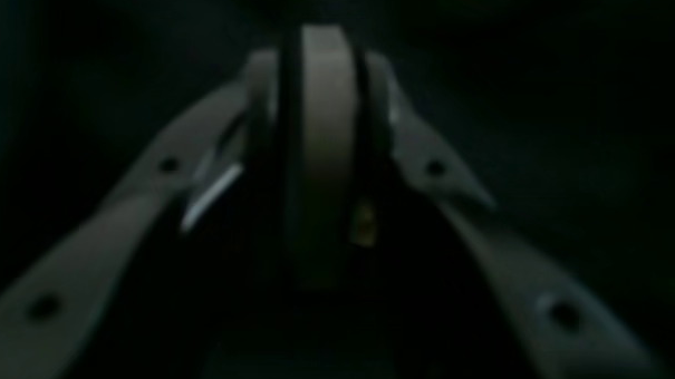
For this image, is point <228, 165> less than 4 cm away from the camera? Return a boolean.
false
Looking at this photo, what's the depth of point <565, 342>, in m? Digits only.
0.063
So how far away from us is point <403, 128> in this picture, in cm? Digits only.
9.8
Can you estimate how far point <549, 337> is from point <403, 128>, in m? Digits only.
0.044
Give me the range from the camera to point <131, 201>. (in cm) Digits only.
7.9
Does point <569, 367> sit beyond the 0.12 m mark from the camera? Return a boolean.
false
